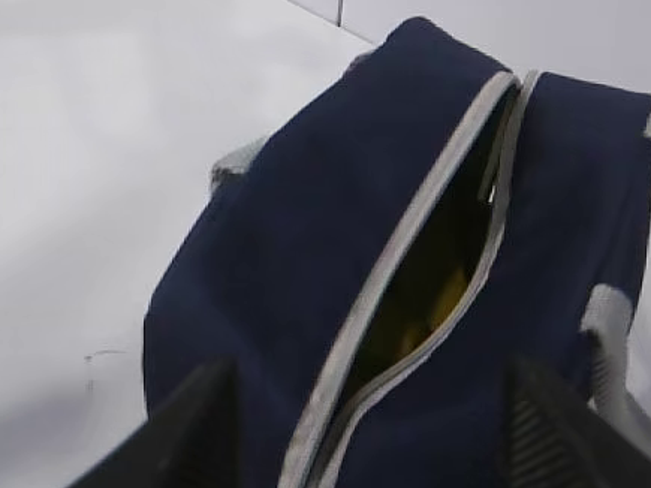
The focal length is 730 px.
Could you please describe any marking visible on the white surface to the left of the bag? There is a small, thin dark mark or scuff on the white surface.
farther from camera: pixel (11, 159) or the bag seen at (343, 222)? Pixel (11, 159).
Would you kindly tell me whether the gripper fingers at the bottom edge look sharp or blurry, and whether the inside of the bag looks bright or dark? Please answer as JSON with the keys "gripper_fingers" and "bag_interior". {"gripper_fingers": "blurry", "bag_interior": "dark"}
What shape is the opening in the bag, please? A long, narrow, pointed slit
